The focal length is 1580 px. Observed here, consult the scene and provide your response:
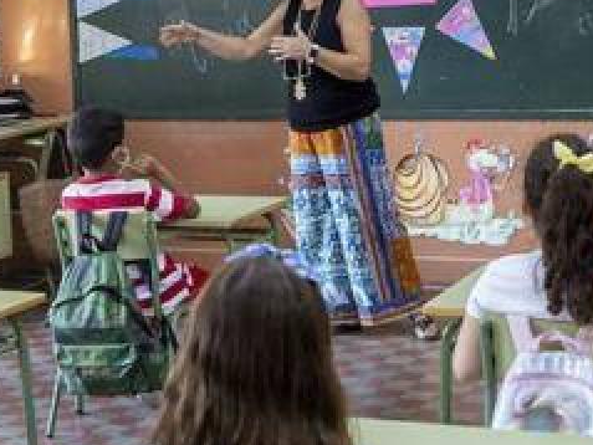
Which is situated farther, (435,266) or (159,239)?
(435,266)

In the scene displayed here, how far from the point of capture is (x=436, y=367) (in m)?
5.63

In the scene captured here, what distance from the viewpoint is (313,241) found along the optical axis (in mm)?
6073

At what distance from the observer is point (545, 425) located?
120 inches

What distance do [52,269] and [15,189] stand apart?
2.23 ft

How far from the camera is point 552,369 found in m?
3.03

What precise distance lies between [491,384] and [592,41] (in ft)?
11.7

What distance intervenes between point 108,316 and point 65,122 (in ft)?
8.98

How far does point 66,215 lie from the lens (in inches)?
186

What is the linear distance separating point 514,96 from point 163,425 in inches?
193

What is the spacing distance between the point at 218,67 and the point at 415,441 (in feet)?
15.7

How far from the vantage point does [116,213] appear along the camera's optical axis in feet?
15.4

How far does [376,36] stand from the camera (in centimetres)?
685

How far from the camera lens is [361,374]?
18.3ft

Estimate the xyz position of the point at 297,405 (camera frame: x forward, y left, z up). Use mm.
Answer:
(1903, -2, -222)

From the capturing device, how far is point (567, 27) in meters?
6.53

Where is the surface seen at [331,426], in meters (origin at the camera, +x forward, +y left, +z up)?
(1.93, -0.04, -0.25)

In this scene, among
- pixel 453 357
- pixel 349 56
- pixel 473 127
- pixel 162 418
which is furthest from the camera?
pixel 473 127

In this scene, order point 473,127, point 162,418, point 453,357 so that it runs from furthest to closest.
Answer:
point 473,127 > point 453,357 > point 162,418

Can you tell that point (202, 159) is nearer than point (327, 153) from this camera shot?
No

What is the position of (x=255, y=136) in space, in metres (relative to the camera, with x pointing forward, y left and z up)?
(7.18, 0.19, 0.39)

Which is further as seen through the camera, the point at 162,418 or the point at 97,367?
the point at 97,367

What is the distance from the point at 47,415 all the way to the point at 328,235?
140 centimetres
